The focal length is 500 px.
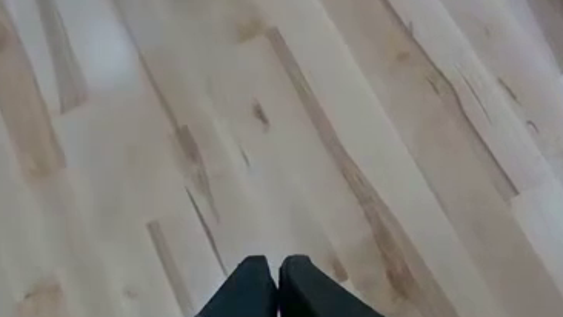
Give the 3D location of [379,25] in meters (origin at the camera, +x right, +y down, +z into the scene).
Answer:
(0.082, -0.113, 0.448)

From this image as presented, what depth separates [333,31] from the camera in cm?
44.9

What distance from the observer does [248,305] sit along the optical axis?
0.077 metres

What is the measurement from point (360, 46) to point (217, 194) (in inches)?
6.91

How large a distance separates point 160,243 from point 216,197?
60 mm

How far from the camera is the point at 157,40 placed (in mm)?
458

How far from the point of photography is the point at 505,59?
1.415 ft

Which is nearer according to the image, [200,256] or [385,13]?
[200,256]

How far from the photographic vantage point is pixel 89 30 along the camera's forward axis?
0.466 meters

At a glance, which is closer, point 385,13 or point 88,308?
point 88,308

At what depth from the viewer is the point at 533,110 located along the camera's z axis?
41.8cm

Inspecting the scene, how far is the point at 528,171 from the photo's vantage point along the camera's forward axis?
15.90 inches

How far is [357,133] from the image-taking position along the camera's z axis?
0.421 meters

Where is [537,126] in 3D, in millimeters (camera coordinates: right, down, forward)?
(200, -24, 414)

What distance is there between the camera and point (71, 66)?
457mm

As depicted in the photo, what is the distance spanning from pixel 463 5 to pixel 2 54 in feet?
1.387

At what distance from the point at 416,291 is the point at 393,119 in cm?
13.9

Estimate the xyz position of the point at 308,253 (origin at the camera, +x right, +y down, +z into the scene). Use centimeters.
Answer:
(2.1, 7.5, 39.5)

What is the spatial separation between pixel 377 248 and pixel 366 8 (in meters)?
0.208

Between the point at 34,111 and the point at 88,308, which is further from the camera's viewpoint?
the point at 34,111

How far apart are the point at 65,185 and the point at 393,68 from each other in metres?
0.299
